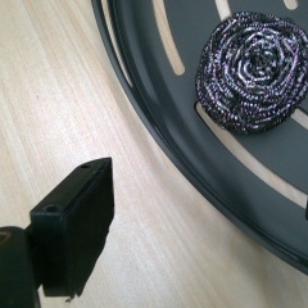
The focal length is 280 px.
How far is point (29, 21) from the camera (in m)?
0.195
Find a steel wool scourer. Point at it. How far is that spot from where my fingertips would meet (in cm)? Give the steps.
Where the fingertips would meet: pixel (205, 170), depth ≈ 11.2 cm
Steel wool scourer: pixel (257, 80), depth ≈ 13.1 cm
Forward = object depth - fingertip depth = 13.1 - 11.2 = 1.9 cm
Right of the fingertips ≈ 2.6 cm
Down from the fingertips ≈ -4.1 cm
Distance = √(forward² + right² + down²) = √(1.9² + 2.6² + (-4.1)²) = 5.2 cm
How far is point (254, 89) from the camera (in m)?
0.132
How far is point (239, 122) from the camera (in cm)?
14.2
